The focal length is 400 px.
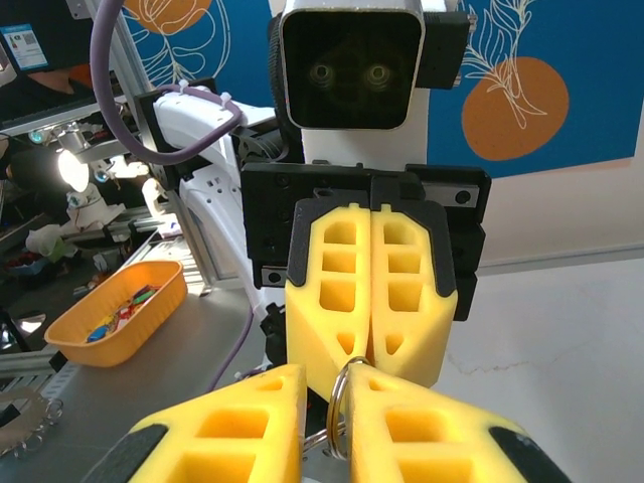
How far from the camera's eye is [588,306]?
554mm

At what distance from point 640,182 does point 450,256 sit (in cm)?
74.7

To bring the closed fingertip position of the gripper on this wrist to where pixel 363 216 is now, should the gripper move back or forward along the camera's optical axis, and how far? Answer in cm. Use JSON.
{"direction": "forward", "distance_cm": 4.1}

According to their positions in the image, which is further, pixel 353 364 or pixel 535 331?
pixel 535 331

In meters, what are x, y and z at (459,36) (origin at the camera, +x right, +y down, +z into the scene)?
(0.044, -0.064, 0.123)

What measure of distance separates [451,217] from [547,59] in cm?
56.5

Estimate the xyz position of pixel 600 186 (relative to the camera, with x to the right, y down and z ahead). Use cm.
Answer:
(48.3, -9.5, 67.5)

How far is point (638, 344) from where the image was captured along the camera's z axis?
1.586 ft

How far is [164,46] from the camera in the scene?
635mm

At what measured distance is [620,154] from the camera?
2.114 ft

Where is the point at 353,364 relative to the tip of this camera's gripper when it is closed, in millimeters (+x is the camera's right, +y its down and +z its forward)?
(6, -6, -4)

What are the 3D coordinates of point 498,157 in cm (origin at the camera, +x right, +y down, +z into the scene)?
(30.1, -14.2, 66.3)

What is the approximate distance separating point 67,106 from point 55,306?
7.737 ft

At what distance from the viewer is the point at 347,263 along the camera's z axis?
12.4 centimetres

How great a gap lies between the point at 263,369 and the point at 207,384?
0.083 metres

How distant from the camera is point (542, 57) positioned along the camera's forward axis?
58.5 cm

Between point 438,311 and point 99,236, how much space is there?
1.326 meters

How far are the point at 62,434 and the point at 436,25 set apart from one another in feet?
2.209

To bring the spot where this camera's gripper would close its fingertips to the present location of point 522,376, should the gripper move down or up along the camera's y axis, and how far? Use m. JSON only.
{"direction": "down", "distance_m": 0.132}

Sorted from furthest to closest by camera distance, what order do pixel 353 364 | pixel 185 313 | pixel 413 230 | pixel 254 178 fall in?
pixel 185 313 → pixel 254 178 → pixel 413 230 → pixel 353 364

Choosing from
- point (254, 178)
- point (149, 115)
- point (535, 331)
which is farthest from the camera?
point (535, 331)

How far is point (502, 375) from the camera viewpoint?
486 millimetres

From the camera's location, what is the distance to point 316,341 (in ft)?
0.346

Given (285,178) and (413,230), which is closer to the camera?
(413,230)

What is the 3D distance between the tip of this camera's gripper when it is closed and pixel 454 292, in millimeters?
48

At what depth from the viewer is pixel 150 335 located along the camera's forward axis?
696 mm

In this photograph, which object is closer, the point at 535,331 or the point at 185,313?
the point at 535,331
